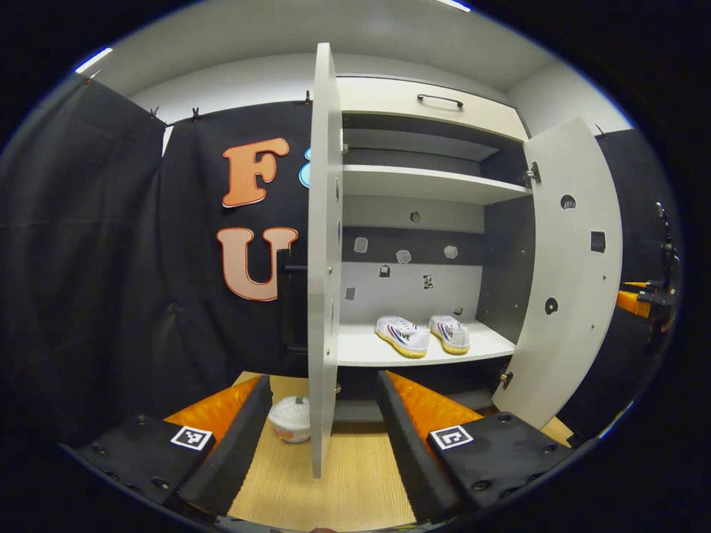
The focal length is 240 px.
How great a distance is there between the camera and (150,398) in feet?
1.784

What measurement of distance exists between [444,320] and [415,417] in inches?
23.57

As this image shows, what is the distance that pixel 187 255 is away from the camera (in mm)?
781

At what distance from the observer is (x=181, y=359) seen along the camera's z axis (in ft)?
2.345

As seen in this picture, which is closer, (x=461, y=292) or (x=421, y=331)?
(x=421, y=331)

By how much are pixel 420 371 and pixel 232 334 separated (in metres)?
0.779

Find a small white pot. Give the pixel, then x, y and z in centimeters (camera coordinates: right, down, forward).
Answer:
(291,418), at (-14.1, 42.9, 45.7)

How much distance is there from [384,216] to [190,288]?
0.812 meters

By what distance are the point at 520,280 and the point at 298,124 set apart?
3.360ft

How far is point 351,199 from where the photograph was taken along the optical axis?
0.705 meters

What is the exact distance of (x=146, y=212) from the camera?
61.7 centimetres

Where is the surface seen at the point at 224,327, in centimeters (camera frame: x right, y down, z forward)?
(-56.5, 30.7, 88.6)

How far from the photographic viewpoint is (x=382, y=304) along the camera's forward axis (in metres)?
0.748

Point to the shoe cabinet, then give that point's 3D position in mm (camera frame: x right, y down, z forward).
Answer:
(419, 104), at (170, -429, 418)

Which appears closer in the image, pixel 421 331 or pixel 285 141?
pixel 421 331

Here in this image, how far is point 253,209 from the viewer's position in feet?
2.714

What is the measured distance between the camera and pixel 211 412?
3.05 inches

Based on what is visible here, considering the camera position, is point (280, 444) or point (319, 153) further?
point (280, 444)

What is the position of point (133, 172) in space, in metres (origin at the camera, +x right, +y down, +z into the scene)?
(-0.801, -0.413, 0.515)
